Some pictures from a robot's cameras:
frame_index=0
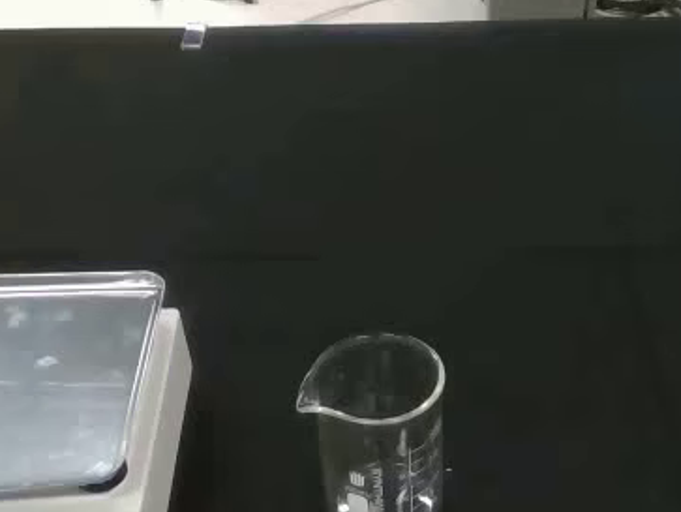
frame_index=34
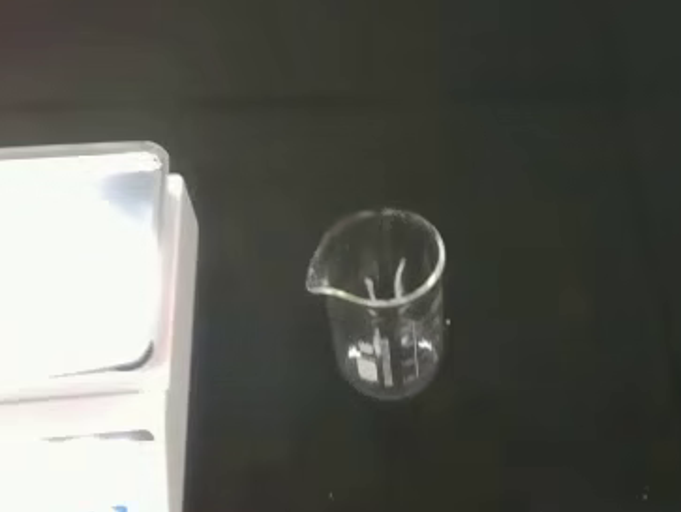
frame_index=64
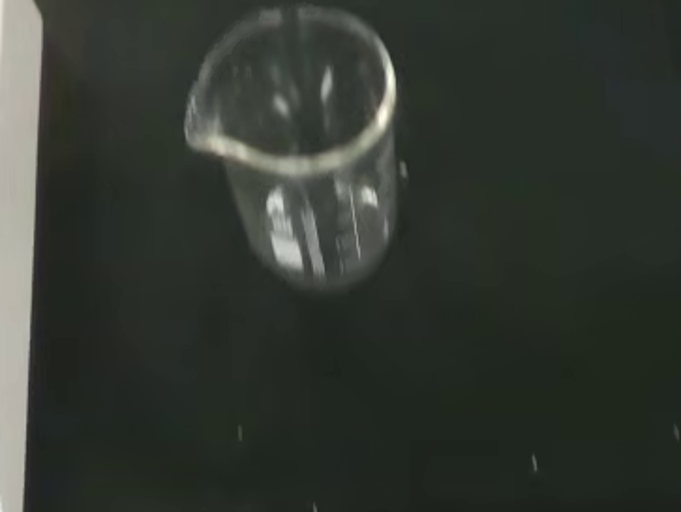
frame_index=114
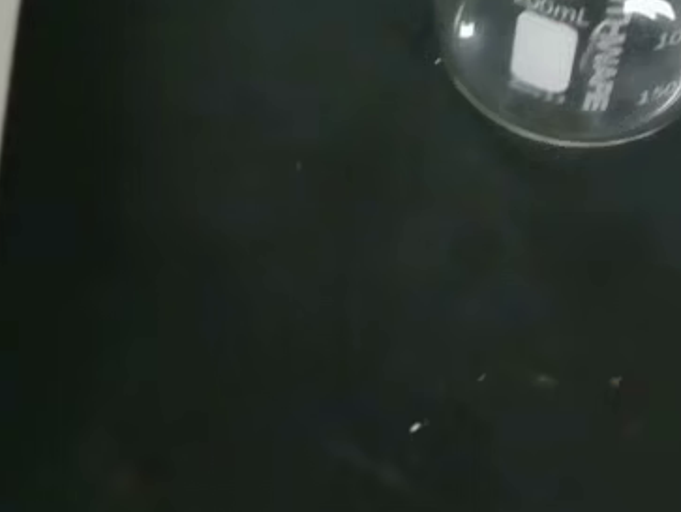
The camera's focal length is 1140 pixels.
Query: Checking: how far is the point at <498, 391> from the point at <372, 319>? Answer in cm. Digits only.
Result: 2.8
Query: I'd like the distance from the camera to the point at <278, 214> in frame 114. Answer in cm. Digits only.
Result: 22.9
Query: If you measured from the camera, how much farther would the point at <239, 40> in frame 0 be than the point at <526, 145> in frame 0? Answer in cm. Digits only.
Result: 16.0
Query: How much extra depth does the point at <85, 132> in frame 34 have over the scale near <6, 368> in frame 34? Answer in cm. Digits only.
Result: 20.8
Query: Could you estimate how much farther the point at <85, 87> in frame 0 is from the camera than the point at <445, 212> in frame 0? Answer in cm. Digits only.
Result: 16.8
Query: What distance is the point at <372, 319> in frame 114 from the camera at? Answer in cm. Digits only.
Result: 21.9
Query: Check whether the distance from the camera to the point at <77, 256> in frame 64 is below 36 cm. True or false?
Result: False.
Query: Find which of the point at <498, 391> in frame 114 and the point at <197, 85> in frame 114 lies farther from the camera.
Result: point at <197, 85> in frame 114
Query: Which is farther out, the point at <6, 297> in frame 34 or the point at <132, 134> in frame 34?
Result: point at <132, 134> in frame 34
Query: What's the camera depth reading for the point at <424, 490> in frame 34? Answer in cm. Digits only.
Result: 62.2
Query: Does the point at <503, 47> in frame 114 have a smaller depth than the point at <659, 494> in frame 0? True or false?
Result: True.
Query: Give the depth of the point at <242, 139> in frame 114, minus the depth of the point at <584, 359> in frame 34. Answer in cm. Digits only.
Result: -42.8
